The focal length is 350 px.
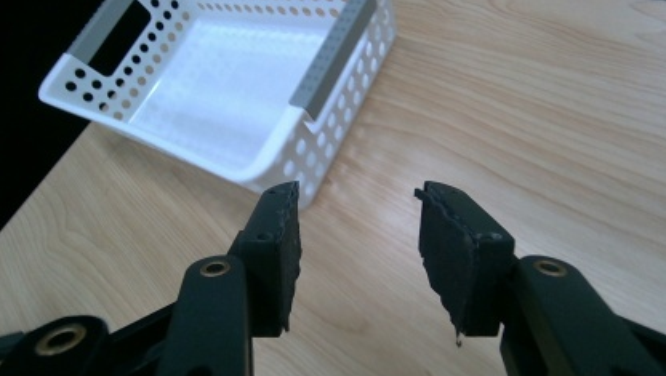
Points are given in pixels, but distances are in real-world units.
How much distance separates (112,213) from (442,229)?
322 millimetres

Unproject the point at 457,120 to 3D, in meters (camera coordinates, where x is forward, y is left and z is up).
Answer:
(0.219, -0.078, 0.042)

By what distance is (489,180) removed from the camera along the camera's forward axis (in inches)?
7.77

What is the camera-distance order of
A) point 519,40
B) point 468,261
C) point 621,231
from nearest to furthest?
1. point 468,261
2. point 621,231
3. point 519,40

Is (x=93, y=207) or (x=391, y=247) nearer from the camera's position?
(x=391, y=247)

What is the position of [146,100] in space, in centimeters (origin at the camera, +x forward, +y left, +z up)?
(36.4, 19.6, 9.3)

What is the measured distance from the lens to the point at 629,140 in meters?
0.178

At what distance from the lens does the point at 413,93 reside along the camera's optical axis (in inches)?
9.44

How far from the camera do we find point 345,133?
239 millimetres

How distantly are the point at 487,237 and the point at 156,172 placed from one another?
0.310 metres

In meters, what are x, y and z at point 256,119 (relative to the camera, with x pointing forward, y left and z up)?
(0.288, 0.063, 0.057)

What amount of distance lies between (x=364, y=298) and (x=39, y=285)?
0.309 m

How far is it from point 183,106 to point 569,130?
31.3 centimetres

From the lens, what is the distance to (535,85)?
20.9 centimetres

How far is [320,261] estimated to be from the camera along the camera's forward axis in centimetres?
21.7

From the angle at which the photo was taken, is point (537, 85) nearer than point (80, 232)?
Yes

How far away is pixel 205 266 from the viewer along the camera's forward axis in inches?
2.75

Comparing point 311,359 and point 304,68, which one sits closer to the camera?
point 311,359

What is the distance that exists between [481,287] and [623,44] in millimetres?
212

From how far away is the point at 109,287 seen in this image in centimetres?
27.9

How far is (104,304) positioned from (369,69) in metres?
0.272

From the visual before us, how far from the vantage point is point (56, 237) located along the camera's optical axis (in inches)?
13.08

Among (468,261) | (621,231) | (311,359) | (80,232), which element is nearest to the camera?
(468,261)
